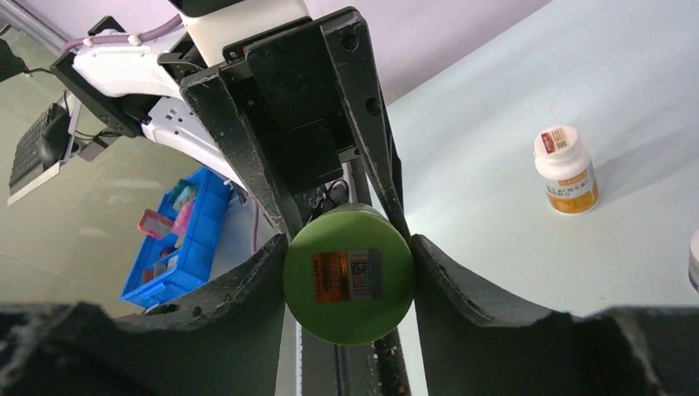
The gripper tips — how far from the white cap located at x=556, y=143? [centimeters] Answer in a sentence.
The gap between the jaw tips and the white cap located at x=556, y=143 is about 28.5 cm.
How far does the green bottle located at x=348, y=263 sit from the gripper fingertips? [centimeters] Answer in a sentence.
The gap between the jaw tips and the green bottle located at x=348, y=263 is about 2.3 cm.
